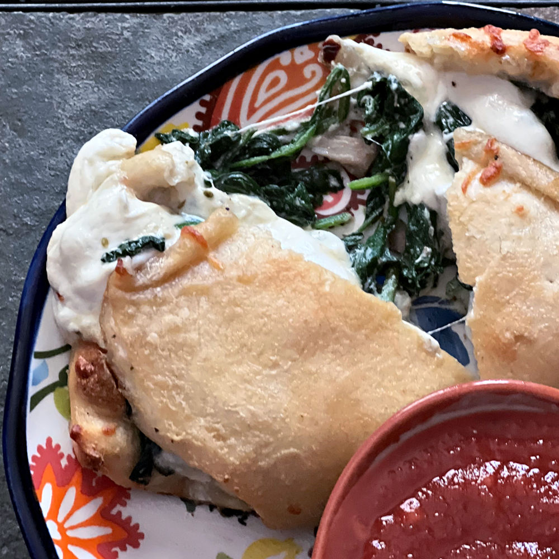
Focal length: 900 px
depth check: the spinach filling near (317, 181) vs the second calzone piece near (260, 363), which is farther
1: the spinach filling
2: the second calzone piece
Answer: 1
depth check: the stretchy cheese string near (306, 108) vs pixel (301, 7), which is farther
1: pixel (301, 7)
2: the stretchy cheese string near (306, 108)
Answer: 1
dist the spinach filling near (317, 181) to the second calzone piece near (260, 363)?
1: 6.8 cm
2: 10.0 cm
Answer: 1
